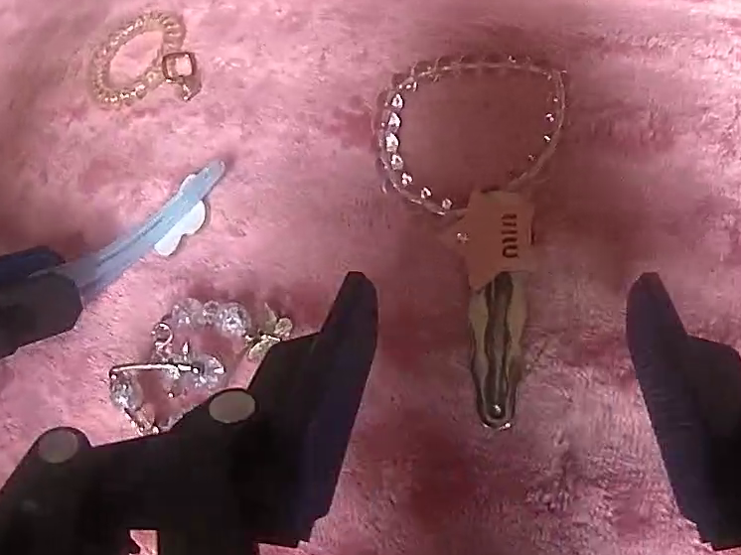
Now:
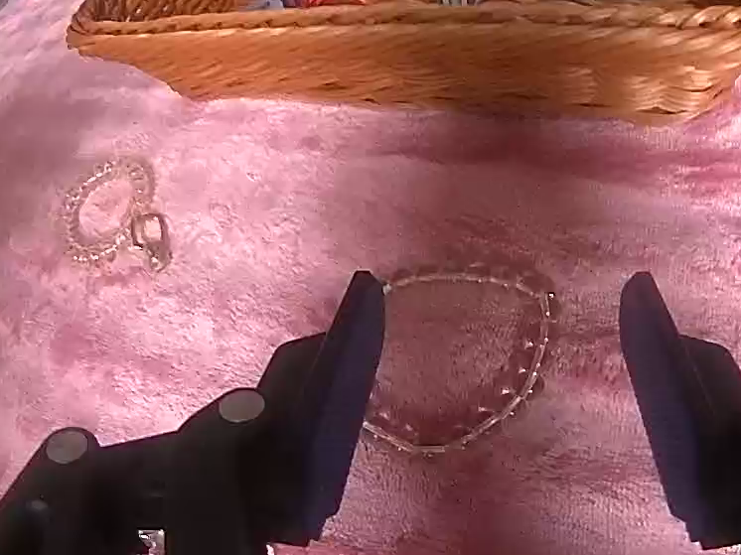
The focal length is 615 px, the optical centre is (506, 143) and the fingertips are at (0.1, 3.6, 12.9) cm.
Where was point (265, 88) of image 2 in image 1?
out of view
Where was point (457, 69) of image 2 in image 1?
out of view
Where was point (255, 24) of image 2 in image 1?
out of view
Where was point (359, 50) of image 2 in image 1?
out of view
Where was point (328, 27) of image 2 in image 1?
out of view
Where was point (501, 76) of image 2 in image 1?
out of view
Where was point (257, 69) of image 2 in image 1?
out of view
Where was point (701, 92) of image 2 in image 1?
out of view
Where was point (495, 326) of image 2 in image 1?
[511, 102]
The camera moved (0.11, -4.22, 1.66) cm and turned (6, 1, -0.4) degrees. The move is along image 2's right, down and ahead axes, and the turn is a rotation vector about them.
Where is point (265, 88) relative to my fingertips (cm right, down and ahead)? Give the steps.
Same point in image 1: out of view, so can't triangulate
Depth by eye ≈ 23.5 cm
Right of the camera ≈ -9.8 cm
Down from the camera ≈ -2.2 cm
From the fingertips = (right, down, depth) − fingertips = (-9.8, -2.2, 23.5) − (0.1, 3.6, 12.9) = (-9.9, -5.8, 10.6) cm
Would the fingertips close on that exact spot? no
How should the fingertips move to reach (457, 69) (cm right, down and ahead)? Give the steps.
Same point in image 1: out of view, so can't triangulate
Depth by eye ≈ 19.6 cm
Right of the camera = (x − centre x) × depth ÷ focal length = (457 − 506) × 19.6 ÷ 615 = -1.6 cm
Down from the camera = (y − centre y) × depth ÷ focal length = (69 − 143) × 19.6 ÷ 615 = -2.4 cm
From the fingertips = (right, down, depth) − fingertips = (-1.6, -2.4, 19.6) − (0.1, 3.6, 12.9) = (-1.7, -6.0, 6.7) cm
Would the fingertips close on that exact spot? no
